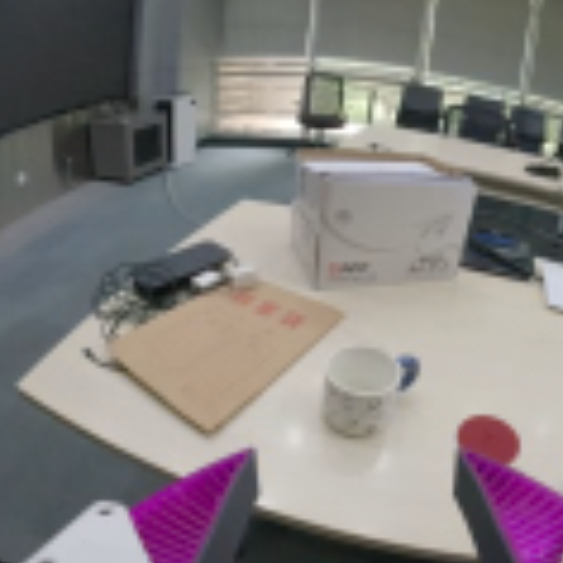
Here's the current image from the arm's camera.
Question: Find the depth of the surface at column 264, row 207. Round it. Don't use digits.
Answer: one hundred twenty centimetres

Question: Less than 20 centimetres from the camera: is that where the table seen at column 407, row 474 is? Reply YES or NO.
Answer: NO

Question: Say the depth of the surface at column 527, row 169. Round it. Don't use digits.
Answer: one hundred eighty-nine centimetres

